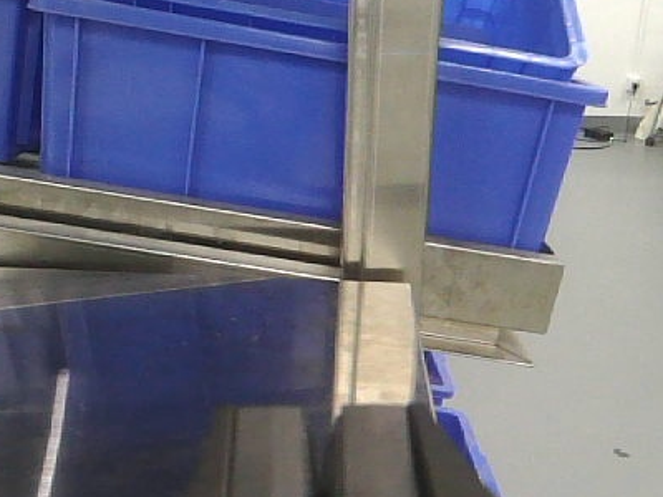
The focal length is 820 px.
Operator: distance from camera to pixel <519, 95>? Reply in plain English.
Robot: The estimated depth of pixel <519, 95> from the camera is 0.674 metres.
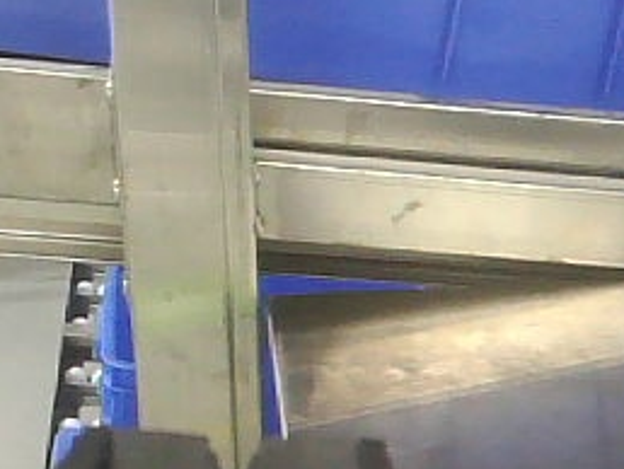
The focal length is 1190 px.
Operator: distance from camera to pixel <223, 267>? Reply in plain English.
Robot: The estimated depth of pixel <223, 267> from the camera is 0.579 metres.
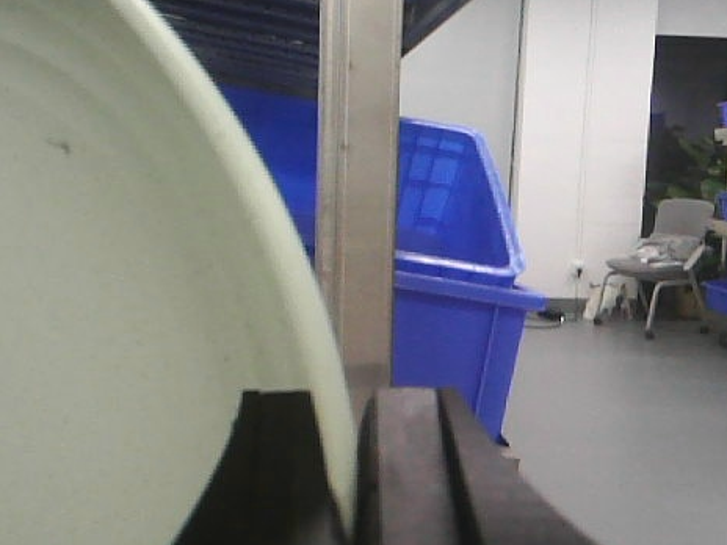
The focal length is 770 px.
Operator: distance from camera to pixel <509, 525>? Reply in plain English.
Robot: The estimated depth of pixel <509, 525> from the camera is 0.081 metres.
